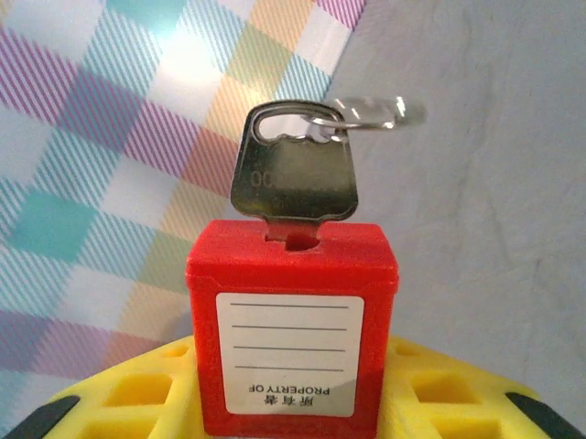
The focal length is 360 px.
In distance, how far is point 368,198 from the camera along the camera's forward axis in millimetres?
415

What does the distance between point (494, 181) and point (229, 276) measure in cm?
28.6

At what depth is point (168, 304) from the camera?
589mm

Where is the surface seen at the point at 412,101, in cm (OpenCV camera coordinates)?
(14.2, -13.6, 40.7)

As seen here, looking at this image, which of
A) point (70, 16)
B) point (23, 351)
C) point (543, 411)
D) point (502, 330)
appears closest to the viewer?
point (543, 411)

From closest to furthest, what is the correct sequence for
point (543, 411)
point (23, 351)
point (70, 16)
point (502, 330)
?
point (543, 411) < point (502, 330) < point (70, 16) < point (23, 351)

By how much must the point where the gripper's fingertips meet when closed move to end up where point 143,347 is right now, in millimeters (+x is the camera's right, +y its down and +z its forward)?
(-238, 174, 494)

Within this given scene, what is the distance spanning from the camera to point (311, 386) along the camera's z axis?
7.1 centimetres

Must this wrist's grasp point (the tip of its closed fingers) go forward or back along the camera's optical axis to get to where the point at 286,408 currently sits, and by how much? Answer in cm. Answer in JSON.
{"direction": "back", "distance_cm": 2.0}

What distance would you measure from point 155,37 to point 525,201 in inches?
19.81

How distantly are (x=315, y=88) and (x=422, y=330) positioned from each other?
45.4cm

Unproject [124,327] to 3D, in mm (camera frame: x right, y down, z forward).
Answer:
(-260, 171, 569)

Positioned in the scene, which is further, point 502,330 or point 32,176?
point 32,176

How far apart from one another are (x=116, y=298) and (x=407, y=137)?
1.572 feet

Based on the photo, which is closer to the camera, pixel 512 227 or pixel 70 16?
pixel 512 227

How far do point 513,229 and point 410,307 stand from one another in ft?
0.341

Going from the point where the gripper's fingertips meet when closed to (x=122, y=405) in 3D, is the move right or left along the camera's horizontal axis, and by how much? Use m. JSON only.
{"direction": "left", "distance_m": 0.033}

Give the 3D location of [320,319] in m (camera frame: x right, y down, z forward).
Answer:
(0.006, 0.018, 0.066)

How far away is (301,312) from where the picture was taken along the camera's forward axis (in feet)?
0.214

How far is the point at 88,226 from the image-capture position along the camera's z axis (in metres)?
0.521

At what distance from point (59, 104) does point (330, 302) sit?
1.795 ft

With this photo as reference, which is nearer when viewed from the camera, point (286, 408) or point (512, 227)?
point (286, 408)

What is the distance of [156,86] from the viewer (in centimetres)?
52.0

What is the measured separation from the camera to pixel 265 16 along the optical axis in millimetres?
560

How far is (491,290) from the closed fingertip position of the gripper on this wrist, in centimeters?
22.0

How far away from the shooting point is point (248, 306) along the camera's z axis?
6.6cm

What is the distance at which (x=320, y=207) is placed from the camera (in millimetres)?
73
